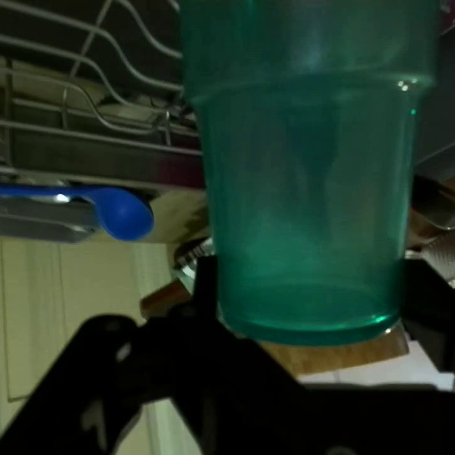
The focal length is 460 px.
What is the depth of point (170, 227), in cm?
83.9
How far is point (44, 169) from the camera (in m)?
0.336
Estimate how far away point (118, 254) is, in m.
2.035
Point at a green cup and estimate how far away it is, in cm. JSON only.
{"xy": [309, 71], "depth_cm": 11.8}
